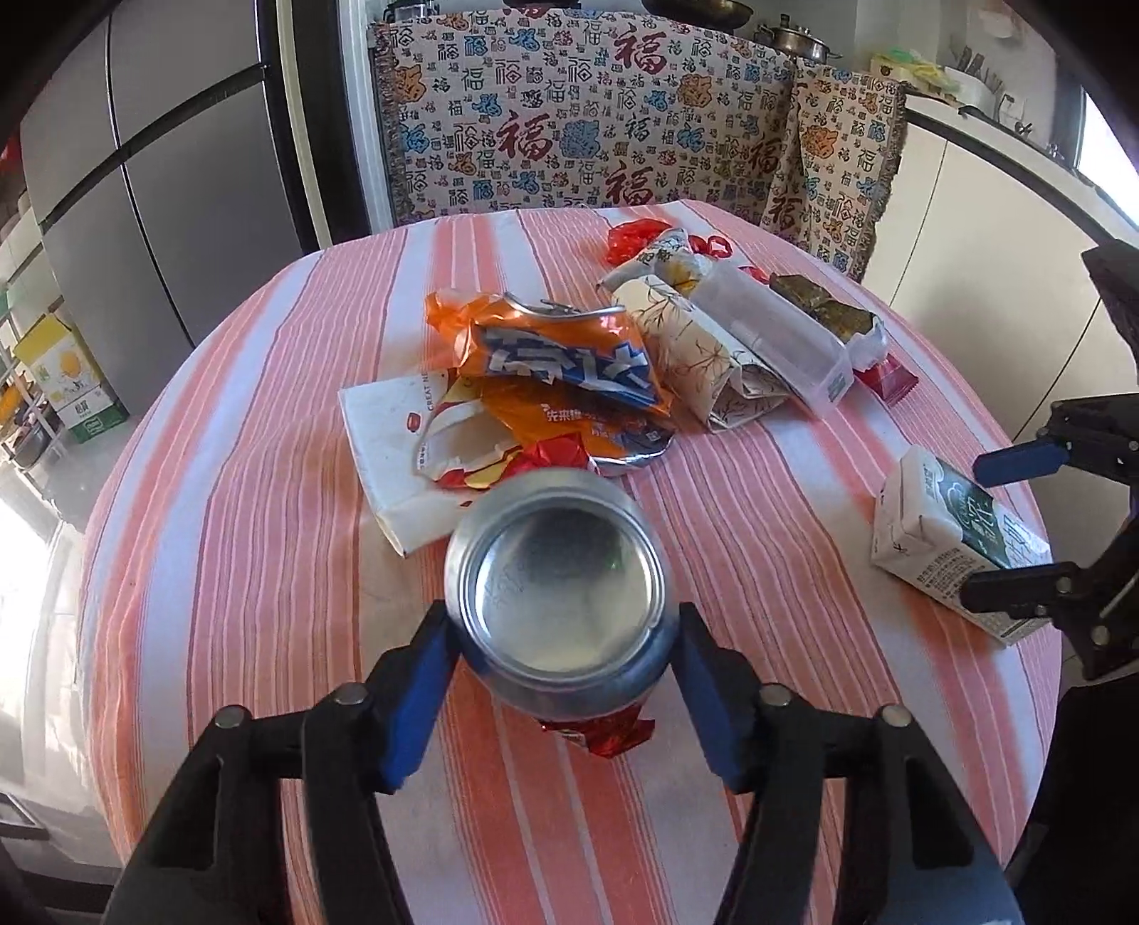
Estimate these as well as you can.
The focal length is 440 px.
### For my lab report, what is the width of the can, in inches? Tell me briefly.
The real width of the can is roughly 2.1 in.

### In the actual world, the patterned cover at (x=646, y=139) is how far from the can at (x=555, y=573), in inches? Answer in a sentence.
Between the patterned cover at (x=646, y=139) and the can at (x=555, y=573), the distance is 40.1 in.

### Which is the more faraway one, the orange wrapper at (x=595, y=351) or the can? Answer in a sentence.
Comparing the orange wrapper at (x=595, y=351) with the can, the object at greater depth is the orange wrapper.

